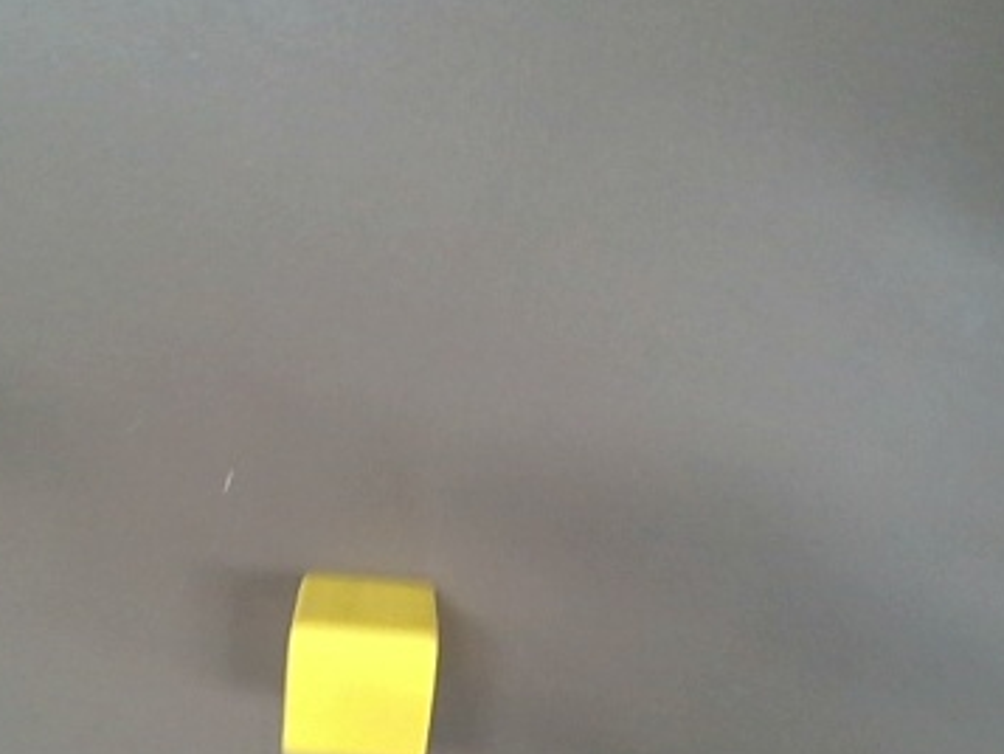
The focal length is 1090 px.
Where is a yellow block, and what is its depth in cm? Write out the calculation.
Pixel: (367, 631)
Endpoints: (286, 666), (435, 677)
Span in pixels = √((435 − 286)² + (677 − 666)²) = 149 px
True span ≈ 5.0 cm
Depth = focal length × true span ÷ span in pixels = 1090 × 5.0 ÷ 149 = 36.6 cm
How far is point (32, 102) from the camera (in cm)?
36.0
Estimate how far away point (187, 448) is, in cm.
39.3
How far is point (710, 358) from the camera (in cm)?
37.4
